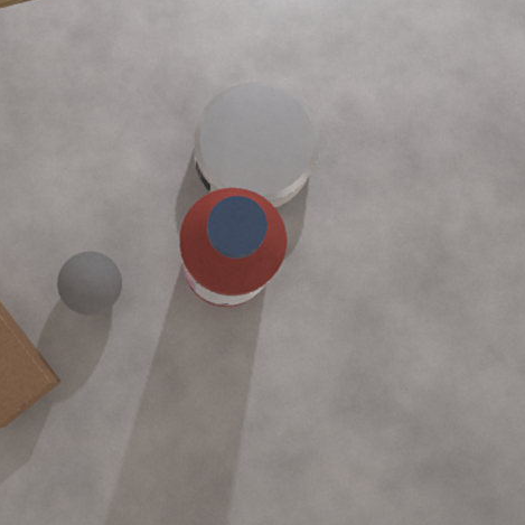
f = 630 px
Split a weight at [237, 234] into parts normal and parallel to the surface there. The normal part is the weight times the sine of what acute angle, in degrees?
90 degrees
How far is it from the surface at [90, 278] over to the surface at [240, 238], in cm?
12.7 centimeters
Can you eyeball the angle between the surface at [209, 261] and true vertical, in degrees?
34 degrees
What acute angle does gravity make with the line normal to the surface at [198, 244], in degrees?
56 degrees
